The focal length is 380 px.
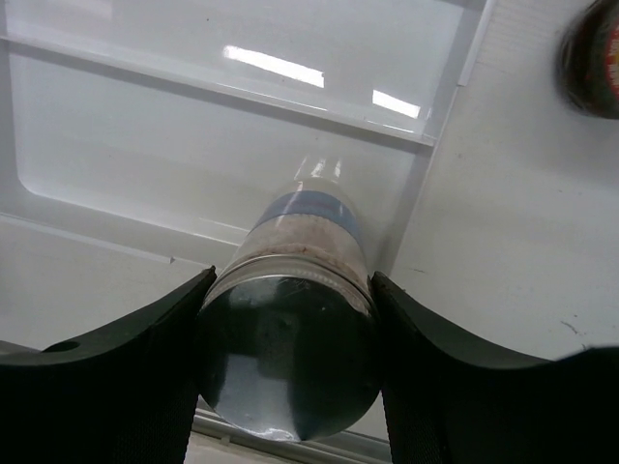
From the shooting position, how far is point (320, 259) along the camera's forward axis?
11.6cm

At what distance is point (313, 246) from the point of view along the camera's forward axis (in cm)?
12.6

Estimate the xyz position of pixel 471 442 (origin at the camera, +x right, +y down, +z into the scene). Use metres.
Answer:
(0.027, 0.034, 0.062)

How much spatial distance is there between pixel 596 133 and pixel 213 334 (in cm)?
24.2

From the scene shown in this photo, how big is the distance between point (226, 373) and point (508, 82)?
217 millimetres

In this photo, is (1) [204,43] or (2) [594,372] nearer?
(2) [594,372]

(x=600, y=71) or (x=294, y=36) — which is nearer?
(x=600, y=71)

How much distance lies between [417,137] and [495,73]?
0.180 feet

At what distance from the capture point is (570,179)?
0.754 ft

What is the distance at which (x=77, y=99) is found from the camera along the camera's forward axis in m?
0.24

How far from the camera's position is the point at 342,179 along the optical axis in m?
0.24

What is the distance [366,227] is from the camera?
0.25 meters

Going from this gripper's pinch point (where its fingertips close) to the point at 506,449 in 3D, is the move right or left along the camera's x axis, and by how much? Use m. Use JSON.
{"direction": "right", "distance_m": 0.035}

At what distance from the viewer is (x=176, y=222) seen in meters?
0.26

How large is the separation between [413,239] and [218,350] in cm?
17.7

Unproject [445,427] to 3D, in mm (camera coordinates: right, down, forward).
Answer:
(25, 35, 69)

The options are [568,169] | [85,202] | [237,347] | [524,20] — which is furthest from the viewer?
[85,202]

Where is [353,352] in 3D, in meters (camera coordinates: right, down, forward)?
(0.012, 0.032, 0.105)

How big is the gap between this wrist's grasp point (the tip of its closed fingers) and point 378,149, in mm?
119

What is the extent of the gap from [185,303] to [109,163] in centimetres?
18.3

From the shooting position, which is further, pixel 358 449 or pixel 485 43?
pixel 358 449

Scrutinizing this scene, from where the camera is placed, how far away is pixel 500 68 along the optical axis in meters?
0.21

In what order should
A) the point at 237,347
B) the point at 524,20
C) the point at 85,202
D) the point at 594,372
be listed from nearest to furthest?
the point at 594,372 → the point at 237,347 → the point at 524,20 → the point at 85,202

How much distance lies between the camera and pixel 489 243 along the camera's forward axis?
0.25 meters

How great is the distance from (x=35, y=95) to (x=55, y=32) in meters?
0.04

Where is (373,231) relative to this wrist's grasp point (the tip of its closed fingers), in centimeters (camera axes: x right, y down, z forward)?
(4.9, -2.1, 10.2)

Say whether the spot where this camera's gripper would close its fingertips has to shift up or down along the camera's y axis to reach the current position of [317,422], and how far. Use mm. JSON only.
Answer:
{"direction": "down", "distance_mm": 38}
